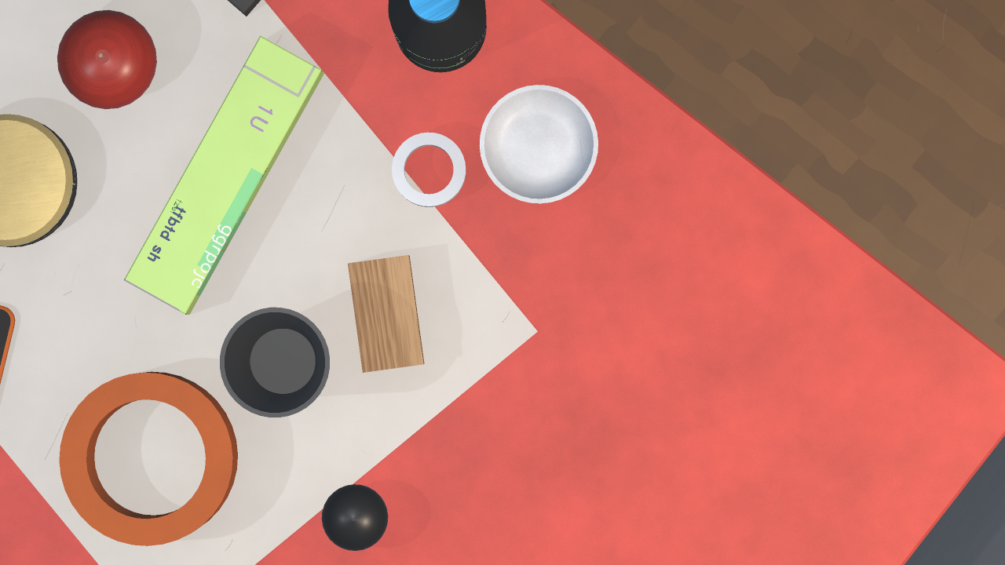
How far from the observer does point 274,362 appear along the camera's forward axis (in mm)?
2459

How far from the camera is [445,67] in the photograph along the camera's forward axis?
2426 millimetres

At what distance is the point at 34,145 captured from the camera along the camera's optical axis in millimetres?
2430

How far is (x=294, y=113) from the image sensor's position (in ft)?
7.964

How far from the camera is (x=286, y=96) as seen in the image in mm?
2427

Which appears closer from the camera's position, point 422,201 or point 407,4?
point 407,4

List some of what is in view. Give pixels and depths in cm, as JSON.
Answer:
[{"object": "ball", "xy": [355, 517], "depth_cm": 241.9}]

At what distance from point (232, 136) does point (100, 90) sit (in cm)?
8.9

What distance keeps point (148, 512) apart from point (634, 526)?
316 mm

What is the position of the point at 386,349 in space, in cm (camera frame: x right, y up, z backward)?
(-7.4, -4.3, -243.6)

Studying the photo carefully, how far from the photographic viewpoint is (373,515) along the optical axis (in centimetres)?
242.4

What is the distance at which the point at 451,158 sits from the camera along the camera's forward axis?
244.6 centimetres

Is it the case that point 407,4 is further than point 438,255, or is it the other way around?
point 438,255

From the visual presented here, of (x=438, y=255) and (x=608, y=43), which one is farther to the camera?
(x=608, y=43)

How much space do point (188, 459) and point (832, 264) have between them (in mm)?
438

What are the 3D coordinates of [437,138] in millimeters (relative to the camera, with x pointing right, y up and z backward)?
(-42, 93, -2446)

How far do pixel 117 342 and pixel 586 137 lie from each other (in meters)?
0.332

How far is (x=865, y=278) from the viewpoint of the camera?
2465mm
